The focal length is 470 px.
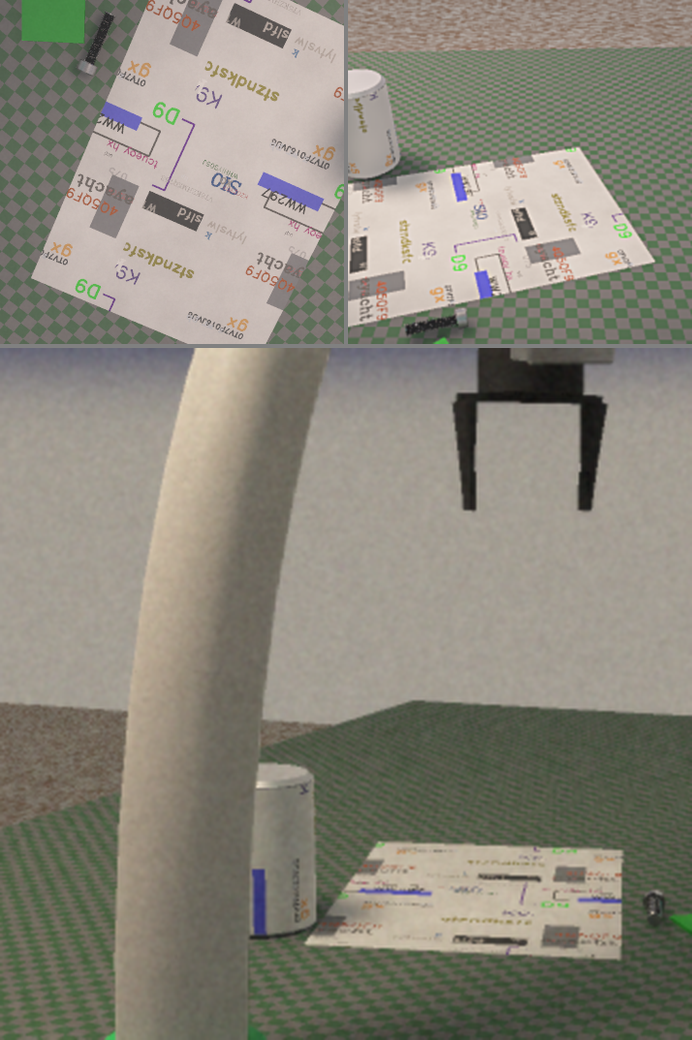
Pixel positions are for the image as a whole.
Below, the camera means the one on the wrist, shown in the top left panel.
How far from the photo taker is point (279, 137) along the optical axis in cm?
38.6

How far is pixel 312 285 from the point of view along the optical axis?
410 mm

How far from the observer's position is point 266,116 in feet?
1.26

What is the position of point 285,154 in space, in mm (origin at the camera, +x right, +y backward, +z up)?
(93, -389, 15)

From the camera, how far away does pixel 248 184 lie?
39.4 centimetres

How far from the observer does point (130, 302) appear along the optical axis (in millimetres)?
414

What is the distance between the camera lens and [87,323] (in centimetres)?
41.9

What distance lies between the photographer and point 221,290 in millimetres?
412

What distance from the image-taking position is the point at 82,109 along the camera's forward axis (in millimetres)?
383

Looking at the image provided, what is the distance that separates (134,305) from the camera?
16.33 inches
